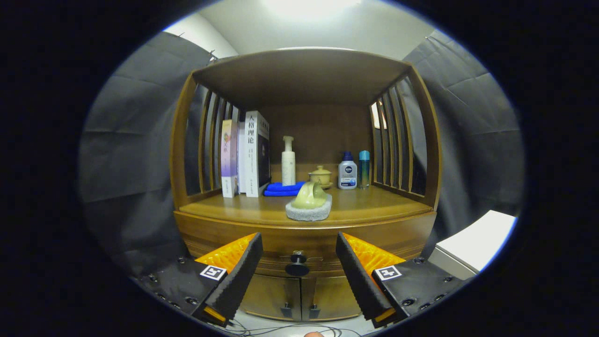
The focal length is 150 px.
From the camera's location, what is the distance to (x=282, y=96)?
18.47 inches

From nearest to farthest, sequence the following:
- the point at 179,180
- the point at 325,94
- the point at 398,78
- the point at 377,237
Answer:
the point at 377,237 → the point at 179,180 → the point at 398,78 → the point at 325,94

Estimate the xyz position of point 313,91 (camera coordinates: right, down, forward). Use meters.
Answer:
(0.035, -0.314, 0.434)

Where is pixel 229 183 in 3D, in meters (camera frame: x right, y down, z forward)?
(-0.194, 0.025, 0.369)

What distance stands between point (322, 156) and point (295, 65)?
0.379m

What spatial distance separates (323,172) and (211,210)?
1.149 ft

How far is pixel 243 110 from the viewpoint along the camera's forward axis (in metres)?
0.550

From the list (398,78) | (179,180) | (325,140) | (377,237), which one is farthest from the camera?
(325,140)

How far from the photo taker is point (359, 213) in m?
0.260

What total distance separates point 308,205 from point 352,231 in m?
0.087

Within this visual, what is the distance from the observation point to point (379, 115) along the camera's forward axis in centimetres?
45.1

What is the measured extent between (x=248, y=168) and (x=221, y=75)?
307 millimetres

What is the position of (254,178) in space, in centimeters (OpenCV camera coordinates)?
(-12.6, 1.1, 38.7)

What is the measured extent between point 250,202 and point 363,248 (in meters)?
0.282

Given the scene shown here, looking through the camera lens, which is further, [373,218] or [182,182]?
[182,182]

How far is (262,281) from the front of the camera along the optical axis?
0.692 feet

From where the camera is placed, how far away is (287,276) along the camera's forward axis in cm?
21.6

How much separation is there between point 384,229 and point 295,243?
15.2 centimetres

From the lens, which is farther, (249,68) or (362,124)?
(362,124)

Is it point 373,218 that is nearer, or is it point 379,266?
point 379,266

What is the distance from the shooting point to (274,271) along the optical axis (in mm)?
218

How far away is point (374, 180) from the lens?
1.779 ft

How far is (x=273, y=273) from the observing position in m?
0.217
